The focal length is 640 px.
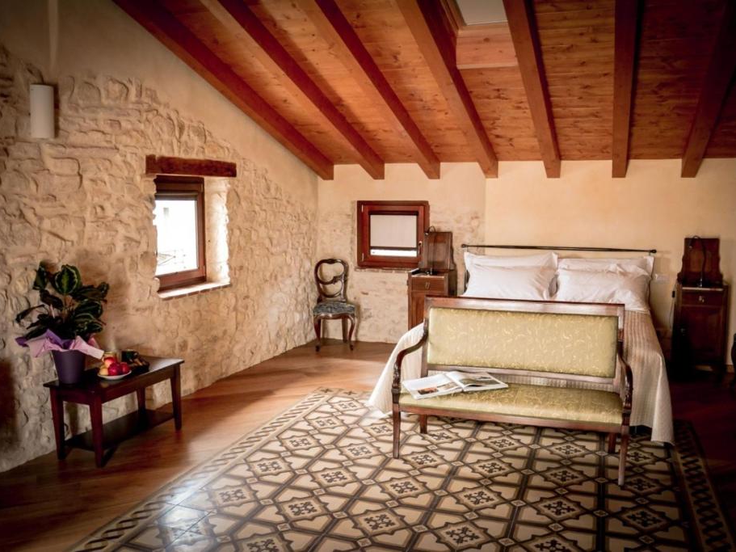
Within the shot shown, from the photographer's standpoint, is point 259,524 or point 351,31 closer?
point 259,524

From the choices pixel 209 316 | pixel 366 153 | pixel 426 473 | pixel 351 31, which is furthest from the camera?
pixel 366 153

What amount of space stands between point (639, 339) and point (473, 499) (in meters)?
1.90

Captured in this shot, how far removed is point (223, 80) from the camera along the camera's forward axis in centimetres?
518

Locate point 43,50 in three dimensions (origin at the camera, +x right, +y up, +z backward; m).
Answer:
(-1.99, 1.38, -3.95)

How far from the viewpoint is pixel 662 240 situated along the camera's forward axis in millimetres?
6113

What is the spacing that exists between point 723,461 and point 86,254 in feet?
14.0

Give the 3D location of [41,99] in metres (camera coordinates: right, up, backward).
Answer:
(-1.96, 1.06, -3.86)

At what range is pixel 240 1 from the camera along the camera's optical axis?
170 inches

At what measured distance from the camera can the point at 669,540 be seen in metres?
2.99

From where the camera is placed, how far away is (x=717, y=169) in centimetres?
590

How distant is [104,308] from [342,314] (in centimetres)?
269

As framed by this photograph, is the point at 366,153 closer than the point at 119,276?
No

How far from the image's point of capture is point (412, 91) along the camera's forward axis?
17.4 feet

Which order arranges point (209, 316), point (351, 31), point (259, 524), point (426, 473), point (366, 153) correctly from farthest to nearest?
point (366, 153) → point (209, 316) → point (351, 31) → point (426, 473) → point (259, 524)

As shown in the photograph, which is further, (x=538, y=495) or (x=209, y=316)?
(x=209, y=316)

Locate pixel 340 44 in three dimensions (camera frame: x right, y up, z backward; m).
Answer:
(-0.19, 1.60, -4.42)

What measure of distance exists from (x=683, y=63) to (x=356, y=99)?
8.42 ft

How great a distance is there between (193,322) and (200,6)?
241cm

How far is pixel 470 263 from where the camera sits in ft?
21.0

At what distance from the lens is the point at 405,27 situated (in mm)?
4451

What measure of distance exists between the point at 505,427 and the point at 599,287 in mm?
1917

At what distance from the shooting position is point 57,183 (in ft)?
13.4
